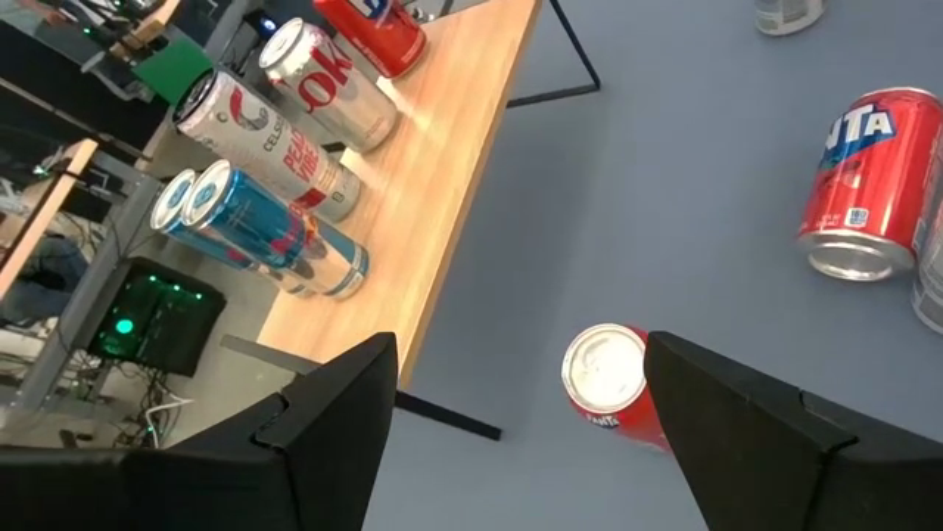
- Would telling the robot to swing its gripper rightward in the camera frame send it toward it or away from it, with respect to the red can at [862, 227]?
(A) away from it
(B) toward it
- B
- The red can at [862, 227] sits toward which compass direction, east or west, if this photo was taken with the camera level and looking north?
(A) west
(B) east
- B
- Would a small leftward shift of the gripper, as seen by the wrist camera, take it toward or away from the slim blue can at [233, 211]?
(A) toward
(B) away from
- A
